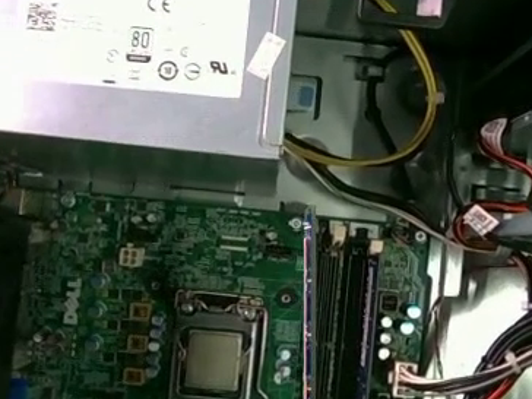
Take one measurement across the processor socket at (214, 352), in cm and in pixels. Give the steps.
True span ≈ 4.8 cm
Opposite edges: (174, 350), (260, 356)
Span in pixels = √((260 − 174)² + (356 − 350)²) = 86 px
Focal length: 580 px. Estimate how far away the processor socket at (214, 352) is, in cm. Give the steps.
Distance from the camera = focal length × true span / span in pixels = 580 × 4.8 / 86 = 32.4 cm
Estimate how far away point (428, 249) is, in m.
0.339
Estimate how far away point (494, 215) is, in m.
0.271
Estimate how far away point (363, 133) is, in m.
0.349
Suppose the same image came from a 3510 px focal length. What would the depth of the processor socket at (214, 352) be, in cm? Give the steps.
Distance from the camera = focal length × true span / span in pixels = 3510 × 4.8 / 86 = 195.9 cm
